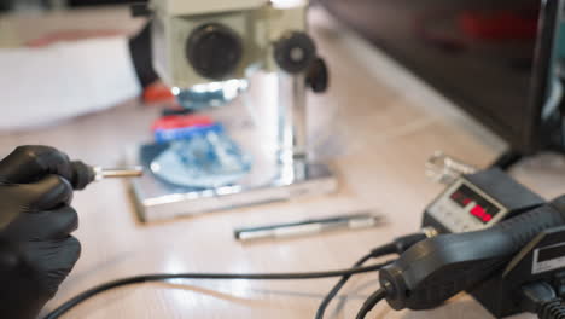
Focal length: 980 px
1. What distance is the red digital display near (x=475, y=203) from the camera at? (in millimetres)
922 mm
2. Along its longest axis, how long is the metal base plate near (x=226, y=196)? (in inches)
8.5 in
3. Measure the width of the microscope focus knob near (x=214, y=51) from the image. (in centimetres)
5.6 cm
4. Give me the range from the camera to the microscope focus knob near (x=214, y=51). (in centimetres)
98.4 cm
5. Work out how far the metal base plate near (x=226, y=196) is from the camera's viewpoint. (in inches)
41.3 in
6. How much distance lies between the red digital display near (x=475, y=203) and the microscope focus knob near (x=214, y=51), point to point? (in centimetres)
29.8 cm
